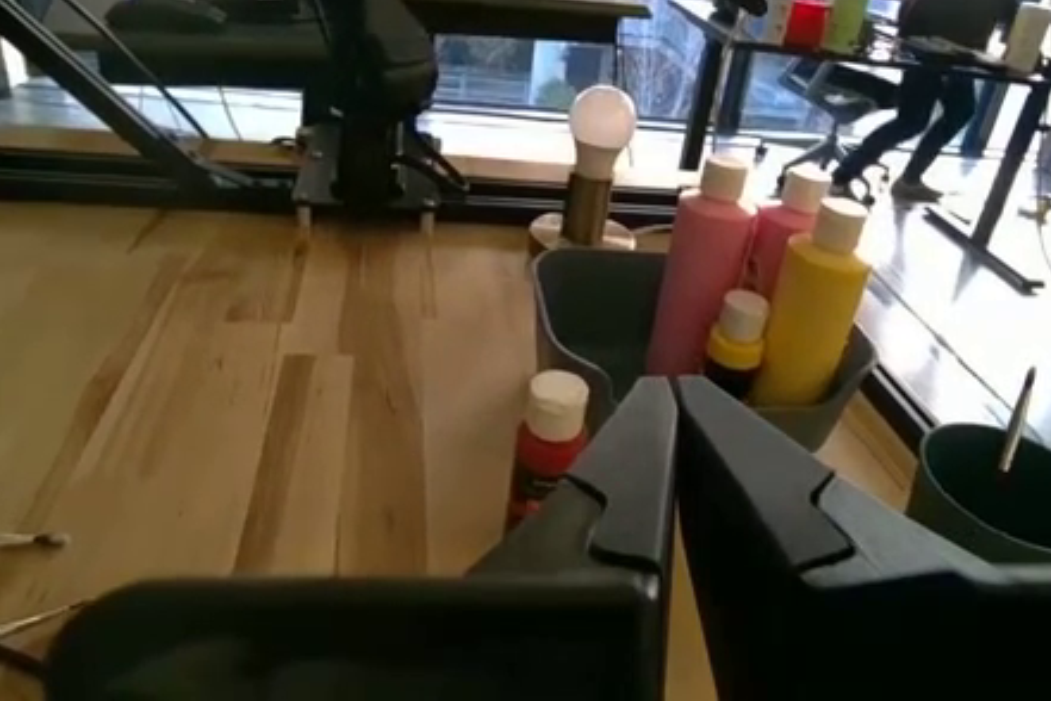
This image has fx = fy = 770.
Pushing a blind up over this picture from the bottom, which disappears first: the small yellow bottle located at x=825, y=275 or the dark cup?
the dark cup
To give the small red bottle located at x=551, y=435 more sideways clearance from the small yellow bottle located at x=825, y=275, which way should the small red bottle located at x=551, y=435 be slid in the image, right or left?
left
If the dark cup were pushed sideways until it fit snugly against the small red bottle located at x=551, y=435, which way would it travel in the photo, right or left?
left
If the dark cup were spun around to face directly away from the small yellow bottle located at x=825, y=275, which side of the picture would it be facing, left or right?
right
